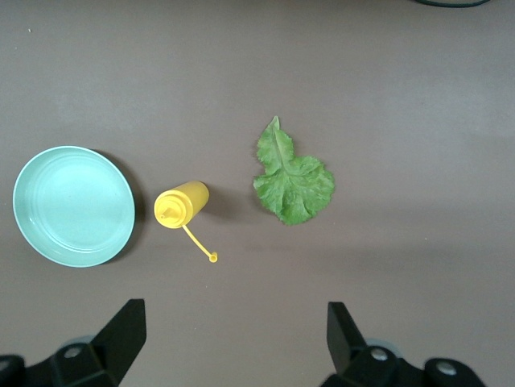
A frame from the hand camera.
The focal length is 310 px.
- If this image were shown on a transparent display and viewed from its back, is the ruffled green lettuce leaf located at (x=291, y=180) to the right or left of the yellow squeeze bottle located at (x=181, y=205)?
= left
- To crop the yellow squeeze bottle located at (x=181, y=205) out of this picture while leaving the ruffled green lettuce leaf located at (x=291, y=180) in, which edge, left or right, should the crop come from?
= left
